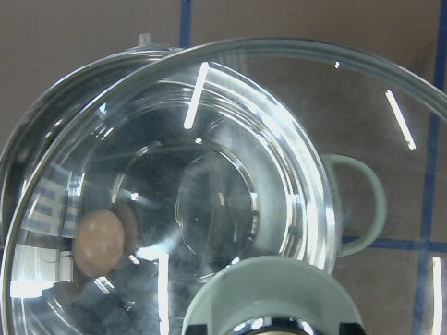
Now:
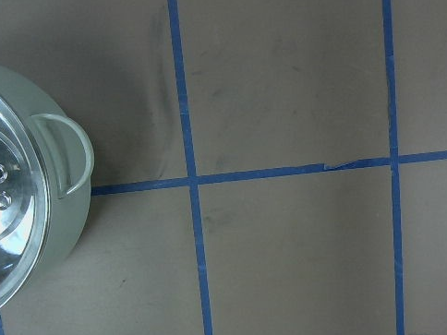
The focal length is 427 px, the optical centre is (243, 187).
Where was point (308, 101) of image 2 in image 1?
out of view
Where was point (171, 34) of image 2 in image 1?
[434, 75]
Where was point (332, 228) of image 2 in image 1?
out of view
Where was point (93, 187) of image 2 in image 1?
hidden
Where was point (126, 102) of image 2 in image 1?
[367, 145]
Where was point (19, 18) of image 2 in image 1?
[268, 35]
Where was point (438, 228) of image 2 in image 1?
out of view
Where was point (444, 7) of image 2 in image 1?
out of view
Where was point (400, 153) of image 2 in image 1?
out of view
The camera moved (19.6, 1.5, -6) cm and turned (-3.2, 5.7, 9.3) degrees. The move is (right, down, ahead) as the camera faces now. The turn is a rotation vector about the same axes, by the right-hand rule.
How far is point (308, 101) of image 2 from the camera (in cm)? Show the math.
Match in image 1: out of view, so can't triangulate
Depth by eye ≈ 48.5 cm
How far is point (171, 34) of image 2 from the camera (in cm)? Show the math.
Match in image 1: (434, 75)
Lens distortion: small
With the camera's turn undone = (434, 75) rotated by (3.2, -5.7, -9.3) degrees = (366, 28)
Shift in x = 366 − 171 = 195 px
Pixels from centre = 366 − 243 = 123 px
Depth = (focal length × move right − pixels from centre × move ahead) / shift = (427 × 19.6 − 123 × (-6)) / 195 = (8369.2 − (-738)) / 195 = 9107.2 / 195 = 46.7 cm
